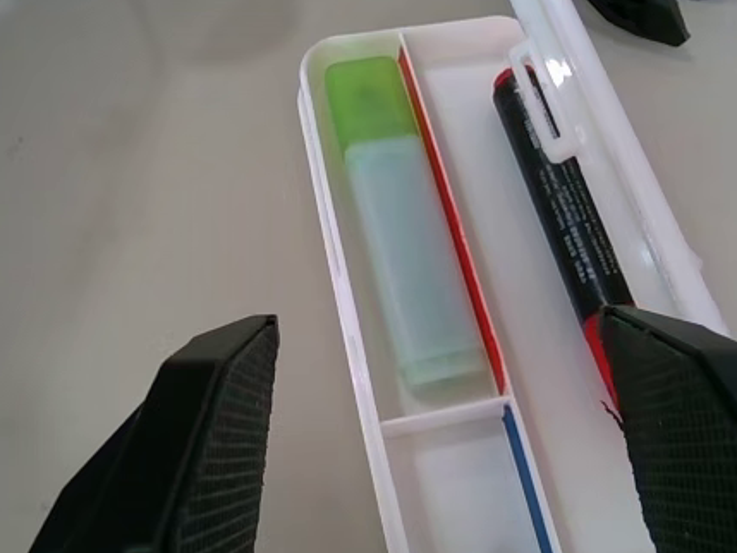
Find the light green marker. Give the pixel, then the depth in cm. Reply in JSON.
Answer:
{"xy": [409, 229], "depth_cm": 22.6}

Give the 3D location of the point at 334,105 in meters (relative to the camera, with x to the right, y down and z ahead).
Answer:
(-0.012, -0.061, 0.241)

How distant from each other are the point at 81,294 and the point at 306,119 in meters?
0.10

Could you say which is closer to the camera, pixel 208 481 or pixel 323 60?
pixel 208 481

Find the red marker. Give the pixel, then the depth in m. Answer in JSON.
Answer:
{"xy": [560, 212], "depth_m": 0.222}

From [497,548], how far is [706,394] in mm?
137

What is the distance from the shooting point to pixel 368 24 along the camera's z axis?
11.27 inches

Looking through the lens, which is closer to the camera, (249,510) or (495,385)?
(249,510)

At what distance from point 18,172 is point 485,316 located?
0.18 m

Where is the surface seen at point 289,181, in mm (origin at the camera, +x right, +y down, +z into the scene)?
(-29, -35, 249)

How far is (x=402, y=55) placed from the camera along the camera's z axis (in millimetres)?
249

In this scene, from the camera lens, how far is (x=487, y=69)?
10.63 inches

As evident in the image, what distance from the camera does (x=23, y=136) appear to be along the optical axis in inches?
10.12

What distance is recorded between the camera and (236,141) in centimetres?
25.7

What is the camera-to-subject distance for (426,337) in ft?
0.69

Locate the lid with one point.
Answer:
[564, 85]

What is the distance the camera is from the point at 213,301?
0.746ft

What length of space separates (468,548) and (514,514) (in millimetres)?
17

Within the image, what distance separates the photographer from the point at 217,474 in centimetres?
7.1

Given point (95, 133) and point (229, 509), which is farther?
point (95, 133)
